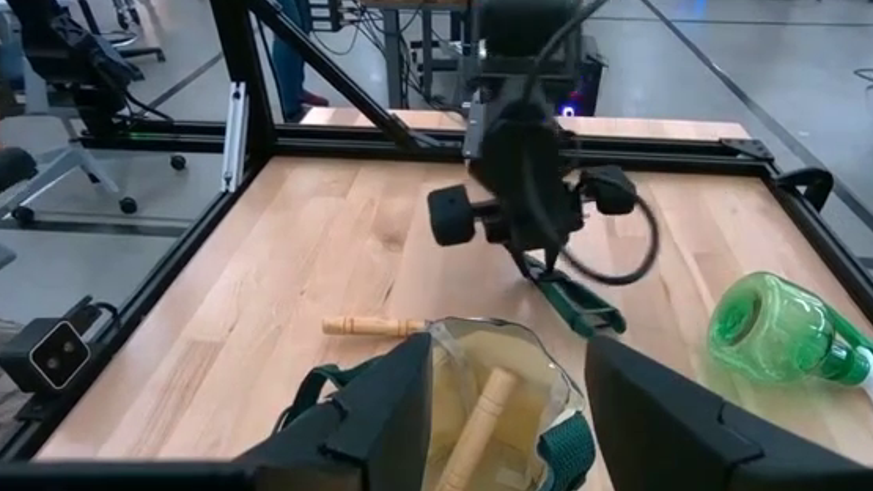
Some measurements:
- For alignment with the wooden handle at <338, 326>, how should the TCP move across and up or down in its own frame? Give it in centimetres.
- Left 12.9 cm / down 15.0 cm.
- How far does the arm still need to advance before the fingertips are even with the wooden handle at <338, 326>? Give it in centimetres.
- Around 31.8 cm.
